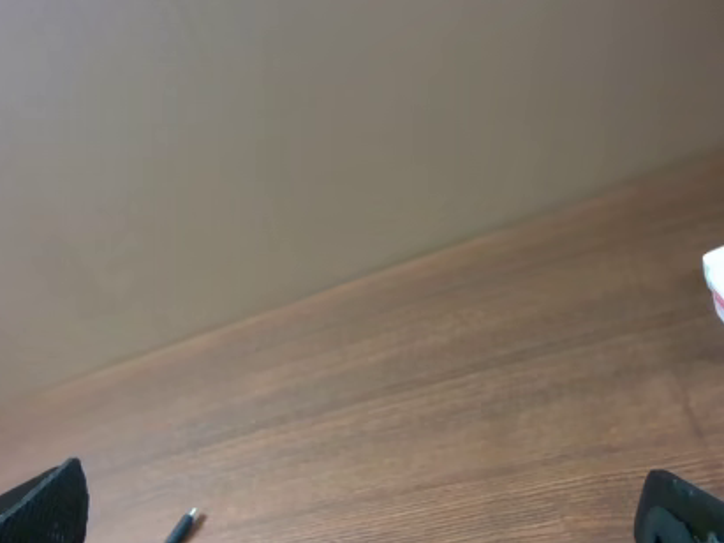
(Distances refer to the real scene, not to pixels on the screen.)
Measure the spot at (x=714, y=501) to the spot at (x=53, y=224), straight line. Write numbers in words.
seventy-two centimetres
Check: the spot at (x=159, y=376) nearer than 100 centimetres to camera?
yes
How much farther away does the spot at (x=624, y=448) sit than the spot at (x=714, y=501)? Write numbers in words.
twenty-two centimetres
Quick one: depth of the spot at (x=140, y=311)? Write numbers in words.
seventy-one centimetres
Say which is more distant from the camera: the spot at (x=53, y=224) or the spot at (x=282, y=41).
the spot at (x=53, y=224)
